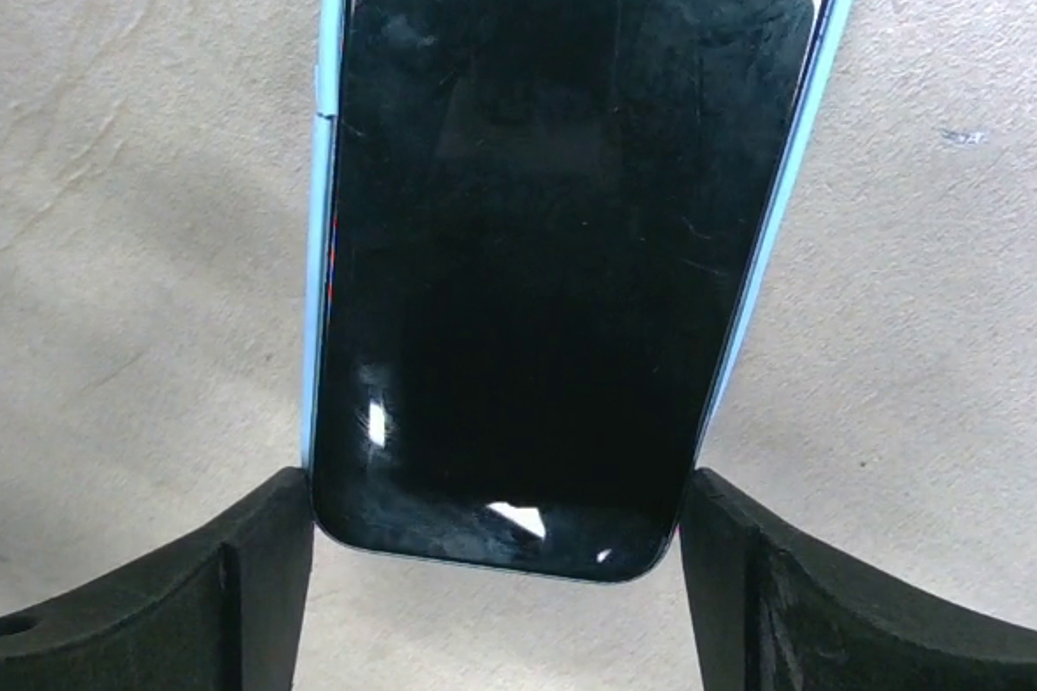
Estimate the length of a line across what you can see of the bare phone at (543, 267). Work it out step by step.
Real size ≈ 7.7 cm
Endpoints: (307, 254), (758, 279)
Apparent size = √((758 - 307)² + (279 - 254)²) = 452 px
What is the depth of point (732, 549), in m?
0.114
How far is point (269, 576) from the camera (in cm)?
11.5
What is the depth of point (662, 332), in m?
0.132
